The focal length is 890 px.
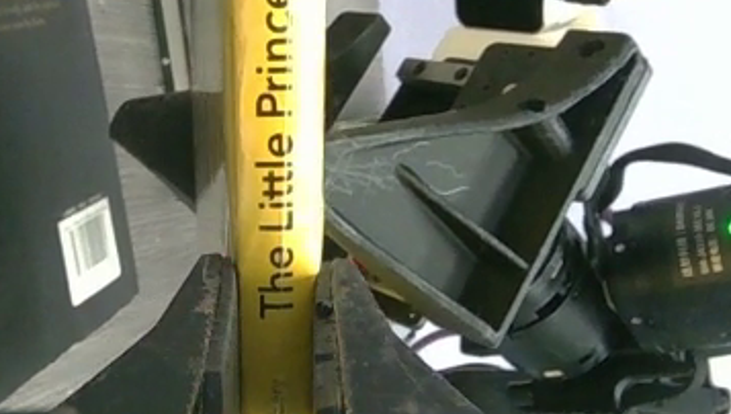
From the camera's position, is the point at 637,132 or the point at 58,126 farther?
the point at 637,132

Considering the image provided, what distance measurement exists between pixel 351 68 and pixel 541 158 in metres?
0.095

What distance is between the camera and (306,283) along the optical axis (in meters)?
0.132

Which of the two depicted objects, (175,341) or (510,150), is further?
(510,150)

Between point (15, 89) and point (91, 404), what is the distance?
22.4 centimetres

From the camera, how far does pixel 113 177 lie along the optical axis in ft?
1.105

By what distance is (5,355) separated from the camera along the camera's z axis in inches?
10.62

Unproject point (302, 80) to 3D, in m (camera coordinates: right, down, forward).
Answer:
(-0.009, -0.017, 0.122)

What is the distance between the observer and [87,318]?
316 mm

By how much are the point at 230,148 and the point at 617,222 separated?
9.28 inches

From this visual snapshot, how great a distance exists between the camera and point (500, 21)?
327 millimetres

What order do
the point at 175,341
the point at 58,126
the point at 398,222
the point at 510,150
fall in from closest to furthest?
the point at 175,341 < the point at 398,222 < the point at 510,150 < the point at 58,126

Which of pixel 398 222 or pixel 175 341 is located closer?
pixel 175 341

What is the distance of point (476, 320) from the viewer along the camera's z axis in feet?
0.773

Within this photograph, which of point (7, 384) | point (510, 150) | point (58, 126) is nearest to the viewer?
point (510, 150)

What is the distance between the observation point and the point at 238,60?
120 millimetres

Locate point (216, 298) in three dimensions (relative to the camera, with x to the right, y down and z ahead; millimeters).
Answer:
(-21, 12, 119)

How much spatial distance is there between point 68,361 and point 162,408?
0.814 ft

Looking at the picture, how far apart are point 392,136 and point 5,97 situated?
13.6 cm

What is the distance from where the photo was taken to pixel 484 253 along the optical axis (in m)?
0.243

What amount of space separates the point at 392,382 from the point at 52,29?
0.252m

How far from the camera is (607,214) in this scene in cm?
33.8

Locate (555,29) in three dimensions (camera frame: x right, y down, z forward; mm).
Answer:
(67, -64, 323)
